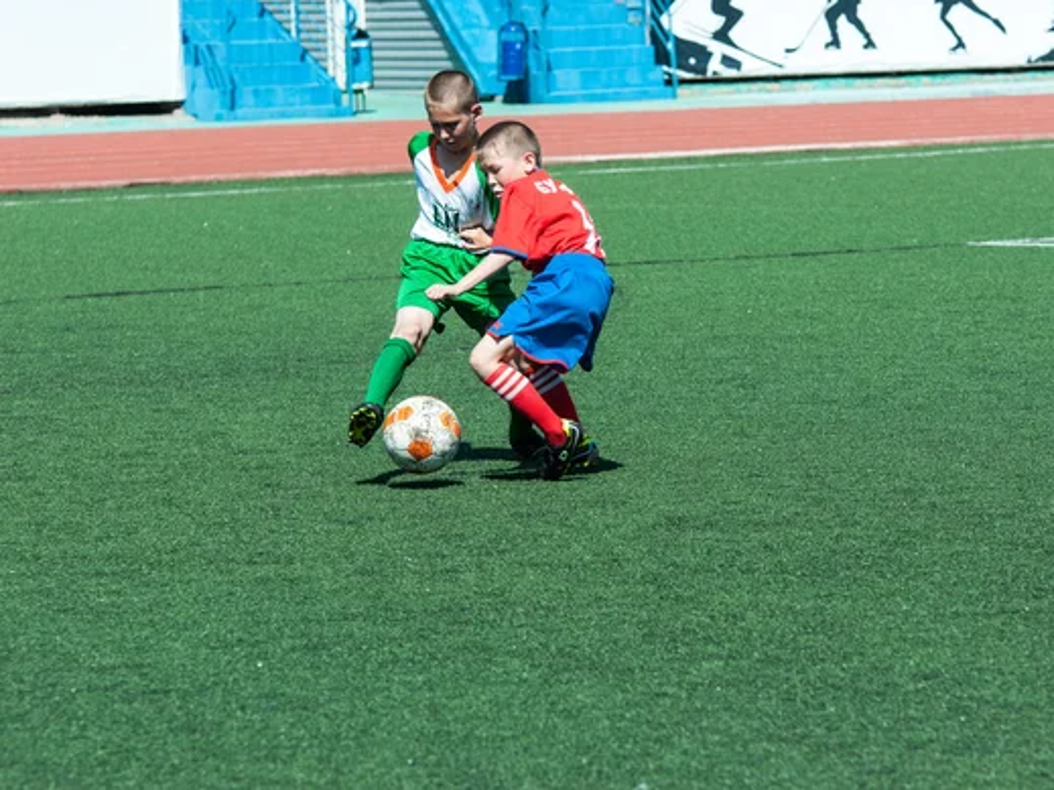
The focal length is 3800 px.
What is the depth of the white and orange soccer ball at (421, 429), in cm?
1184.1
